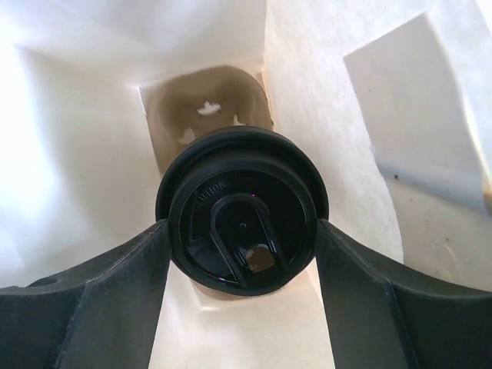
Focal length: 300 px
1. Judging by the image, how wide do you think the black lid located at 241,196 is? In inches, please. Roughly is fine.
3 inches.
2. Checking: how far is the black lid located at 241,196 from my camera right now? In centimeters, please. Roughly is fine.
13 centimeters.
